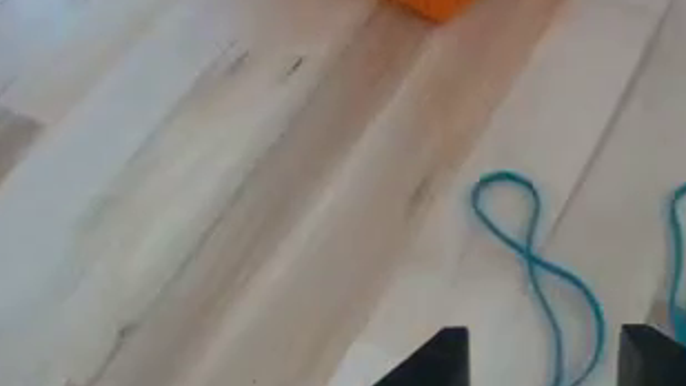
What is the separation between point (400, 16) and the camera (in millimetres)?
338

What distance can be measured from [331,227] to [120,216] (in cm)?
8.7

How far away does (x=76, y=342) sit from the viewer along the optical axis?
28.0cm

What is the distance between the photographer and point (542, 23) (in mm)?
316

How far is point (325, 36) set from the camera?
1.120ft

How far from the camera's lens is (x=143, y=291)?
0.286 m

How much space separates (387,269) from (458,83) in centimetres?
9.2

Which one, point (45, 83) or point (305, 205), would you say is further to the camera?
point (45, 83)

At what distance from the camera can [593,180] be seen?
0.264 meters

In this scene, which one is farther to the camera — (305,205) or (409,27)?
(409,27)

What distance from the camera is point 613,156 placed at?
268mm

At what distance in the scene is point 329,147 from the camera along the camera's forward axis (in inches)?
11.96

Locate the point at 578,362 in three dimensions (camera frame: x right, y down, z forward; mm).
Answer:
(78, 56, 227)

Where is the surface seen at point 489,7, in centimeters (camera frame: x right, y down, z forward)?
(6.8, -8.5, 32.8)

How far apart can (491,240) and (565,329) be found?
4.4cm

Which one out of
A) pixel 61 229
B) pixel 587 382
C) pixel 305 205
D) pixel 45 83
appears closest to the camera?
pixel 587 382

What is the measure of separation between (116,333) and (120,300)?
1.3 cm

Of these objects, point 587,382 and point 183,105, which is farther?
point 183,105

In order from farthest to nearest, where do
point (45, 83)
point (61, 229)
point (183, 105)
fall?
point (45, 83), point (183, 105), point (61, 229)

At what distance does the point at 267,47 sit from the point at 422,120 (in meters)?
0.088

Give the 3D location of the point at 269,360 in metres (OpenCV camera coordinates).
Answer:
(-0.024, 0.058, 0.256)

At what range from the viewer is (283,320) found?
0.866 ft

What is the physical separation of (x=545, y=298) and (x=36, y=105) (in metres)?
0.247
